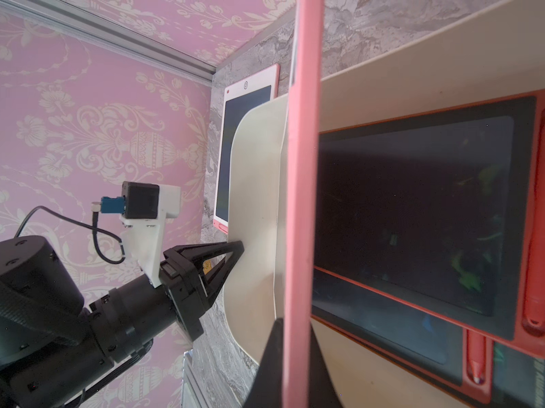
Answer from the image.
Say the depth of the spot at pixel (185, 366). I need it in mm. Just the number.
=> 672
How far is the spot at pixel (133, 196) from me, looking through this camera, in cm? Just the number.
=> 23.0
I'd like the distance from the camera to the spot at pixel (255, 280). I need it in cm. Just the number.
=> 32.1
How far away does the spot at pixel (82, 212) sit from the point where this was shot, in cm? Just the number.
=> 53.1
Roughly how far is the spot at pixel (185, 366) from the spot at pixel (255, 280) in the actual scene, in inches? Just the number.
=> 20.9
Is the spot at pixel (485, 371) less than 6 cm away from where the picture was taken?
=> No
